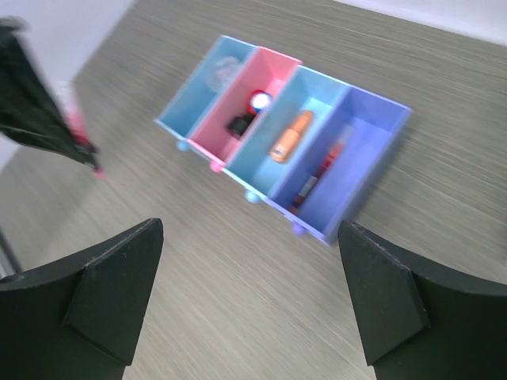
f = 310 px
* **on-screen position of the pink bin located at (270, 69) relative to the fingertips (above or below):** above
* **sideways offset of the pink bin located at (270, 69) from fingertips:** right: 25 mm
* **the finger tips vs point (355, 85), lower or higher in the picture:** lower
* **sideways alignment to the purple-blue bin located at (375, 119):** right: 152 mm
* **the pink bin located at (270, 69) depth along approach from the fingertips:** 352 mm
